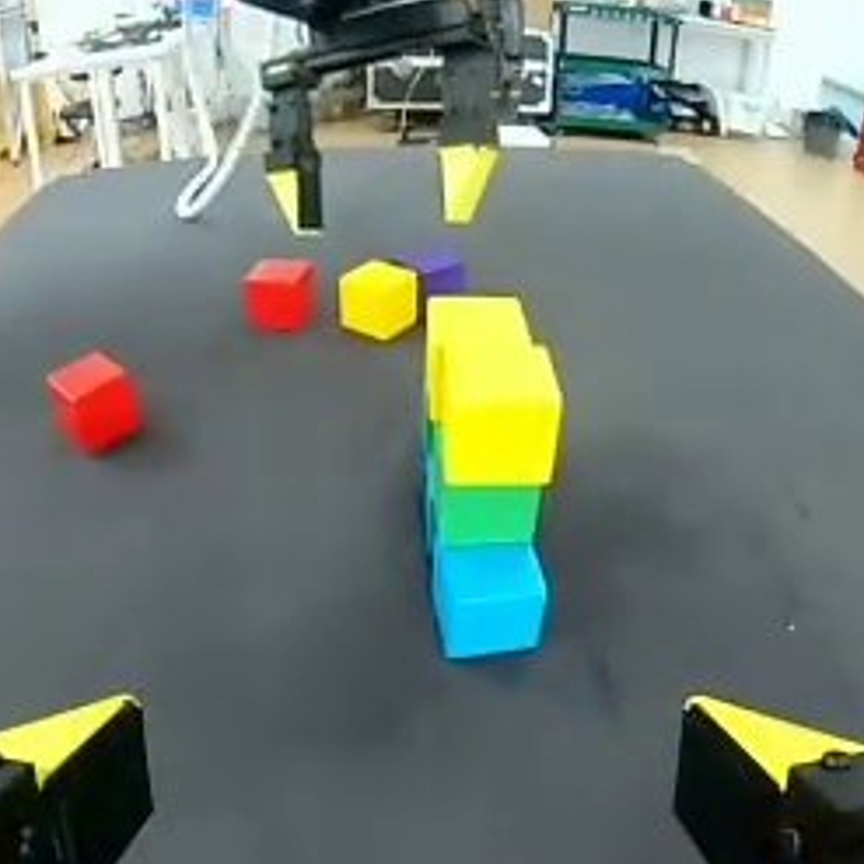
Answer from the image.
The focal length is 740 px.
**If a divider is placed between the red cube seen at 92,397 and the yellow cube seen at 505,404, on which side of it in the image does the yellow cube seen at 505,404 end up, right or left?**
right

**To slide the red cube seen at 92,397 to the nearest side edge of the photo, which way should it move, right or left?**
left

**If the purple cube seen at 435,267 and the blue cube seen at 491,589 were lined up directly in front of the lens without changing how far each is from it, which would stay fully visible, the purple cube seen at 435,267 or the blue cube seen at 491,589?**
the blue cube

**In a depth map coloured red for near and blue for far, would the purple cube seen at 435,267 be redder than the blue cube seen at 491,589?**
no

